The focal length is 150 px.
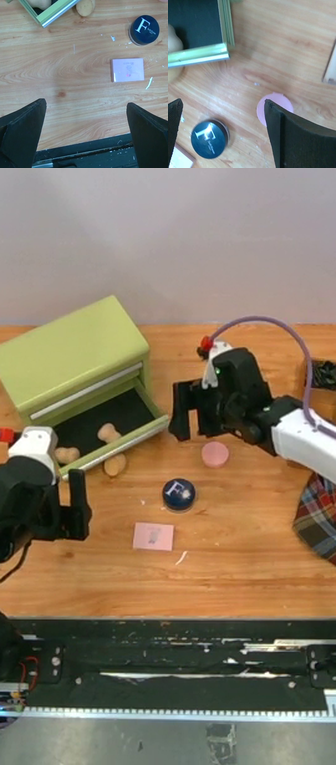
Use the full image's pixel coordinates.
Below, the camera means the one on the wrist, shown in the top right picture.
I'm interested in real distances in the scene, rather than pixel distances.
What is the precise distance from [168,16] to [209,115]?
0.202 meters

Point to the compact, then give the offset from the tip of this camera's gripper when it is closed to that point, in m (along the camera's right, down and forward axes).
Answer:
(209,138), offset (-0.042, 0.071, 0.095)

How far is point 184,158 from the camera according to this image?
0.266 metres

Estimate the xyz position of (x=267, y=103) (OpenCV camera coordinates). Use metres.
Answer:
(0.014, 0.017, 0.141)

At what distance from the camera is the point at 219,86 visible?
26.6 centimetres

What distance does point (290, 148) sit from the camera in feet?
0.301

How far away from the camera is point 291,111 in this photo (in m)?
0.233

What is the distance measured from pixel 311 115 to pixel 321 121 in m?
0.016

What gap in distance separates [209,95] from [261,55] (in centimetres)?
11.6

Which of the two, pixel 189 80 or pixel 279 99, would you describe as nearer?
pixel 279 99

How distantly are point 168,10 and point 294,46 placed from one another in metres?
0.237

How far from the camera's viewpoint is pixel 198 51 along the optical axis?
0.199 meters

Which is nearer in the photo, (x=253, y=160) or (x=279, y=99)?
(x=279, y=99)

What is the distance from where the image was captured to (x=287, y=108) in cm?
23.3

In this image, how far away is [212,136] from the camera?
24.1 centimetres

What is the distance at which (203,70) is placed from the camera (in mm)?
271

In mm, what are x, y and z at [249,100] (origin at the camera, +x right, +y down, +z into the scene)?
(-5, 28, 259)

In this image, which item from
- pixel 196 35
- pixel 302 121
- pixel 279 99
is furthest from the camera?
pixel 196 35

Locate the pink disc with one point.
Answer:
(278, 101)
